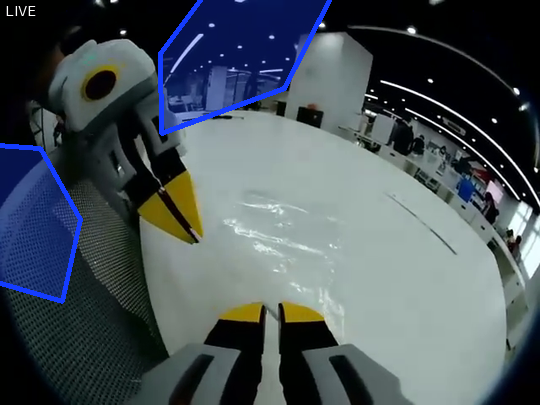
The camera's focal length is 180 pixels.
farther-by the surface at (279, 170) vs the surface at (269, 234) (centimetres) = 17.9
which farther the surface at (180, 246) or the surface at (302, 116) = surface at (302, 116)
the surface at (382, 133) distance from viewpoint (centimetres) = 201.6
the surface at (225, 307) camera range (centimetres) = 15.1
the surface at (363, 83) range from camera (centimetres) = 238.1
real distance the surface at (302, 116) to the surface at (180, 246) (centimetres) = 295.7
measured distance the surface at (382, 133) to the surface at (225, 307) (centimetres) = 280.6
